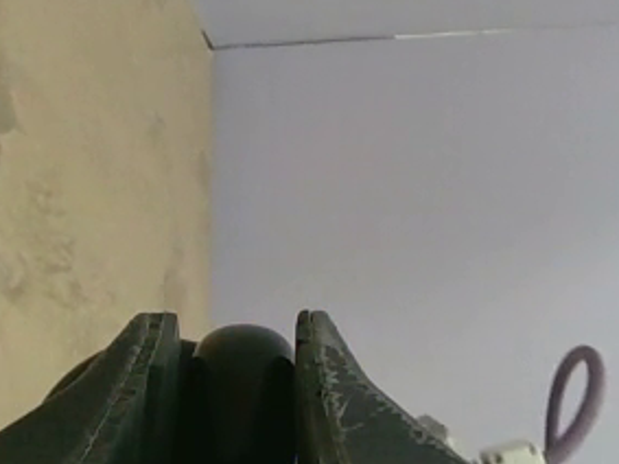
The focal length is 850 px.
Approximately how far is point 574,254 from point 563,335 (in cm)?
8.6

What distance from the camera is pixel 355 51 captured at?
3.225 ft

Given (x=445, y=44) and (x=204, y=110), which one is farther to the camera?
(x=445, y=44)

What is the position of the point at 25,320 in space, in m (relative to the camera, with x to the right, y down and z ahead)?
(-0.142, 0.044, 0.423)

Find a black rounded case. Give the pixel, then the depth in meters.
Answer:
(237, 456), 0.126 meters

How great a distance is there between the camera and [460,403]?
86.7cm

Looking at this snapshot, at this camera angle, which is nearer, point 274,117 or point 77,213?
point 77,213

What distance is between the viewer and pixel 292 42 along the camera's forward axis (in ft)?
3.22

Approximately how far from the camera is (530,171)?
3.043ft

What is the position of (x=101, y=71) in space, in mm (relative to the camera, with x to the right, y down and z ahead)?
(-138, -107, 555)

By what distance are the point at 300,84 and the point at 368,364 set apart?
0.33m

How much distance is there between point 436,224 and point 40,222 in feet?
1.80

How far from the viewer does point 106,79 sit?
56.5 cm

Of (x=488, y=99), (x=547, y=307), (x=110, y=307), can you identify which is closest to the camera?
(x=110, y=307)

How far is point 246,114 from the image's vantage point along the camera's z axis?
96.6 cm

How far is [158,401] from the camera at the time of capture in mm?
112

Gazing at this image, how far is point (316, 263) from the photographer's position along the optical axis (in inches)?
35.97

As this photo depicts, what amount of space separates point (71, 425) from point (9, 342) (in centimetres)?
33.5
